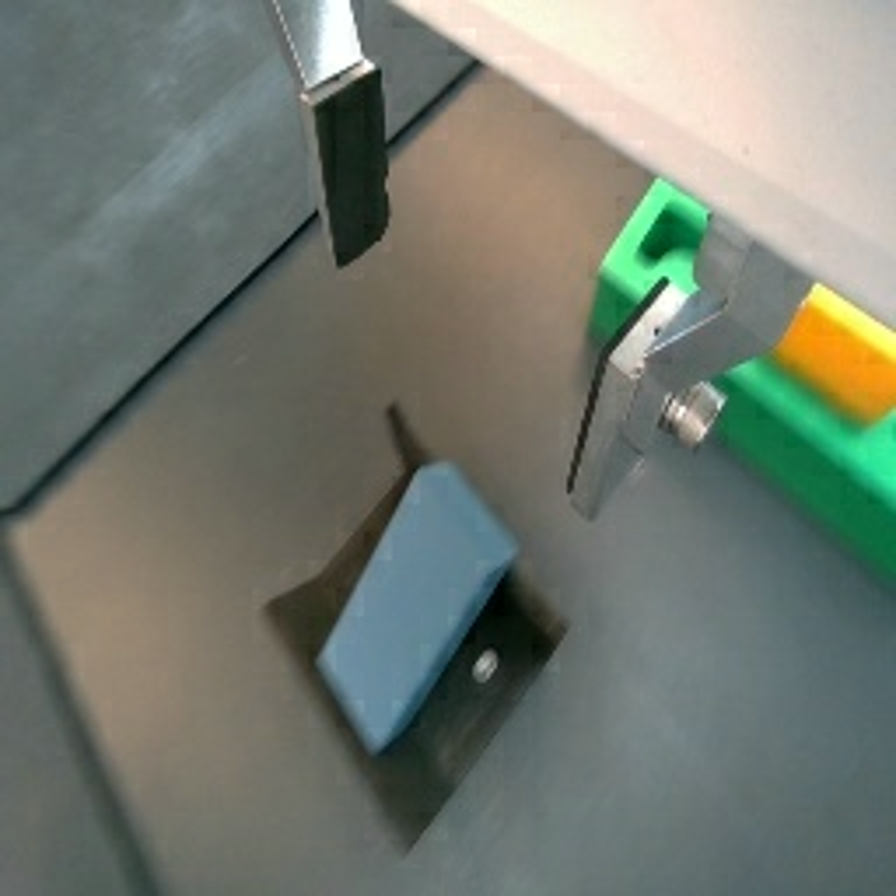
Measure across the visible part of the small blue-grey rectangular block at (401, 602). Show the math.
True size ≈ 5.4 cm
Edges: (361, 577), (459, 639)
Size in pixels = √((459 - 361)² + (639 - 577)²) = 116 px
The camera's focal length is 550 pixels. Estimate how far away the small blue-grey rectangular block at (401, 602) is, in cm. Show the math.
Depth = focal length · true size / size in pixels = 550 · 5.4 / 116 = 25.6 cm
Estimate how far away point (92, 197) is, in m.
0.35
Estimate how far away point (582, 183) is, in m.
0.41
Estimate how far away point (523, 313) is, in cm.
37.7
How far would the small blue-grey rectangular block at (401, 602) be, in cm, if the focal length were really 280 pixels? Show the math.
Depth = focal length · true size / size in pixels = 280 · 5.4 / 116 = 13.0 cm
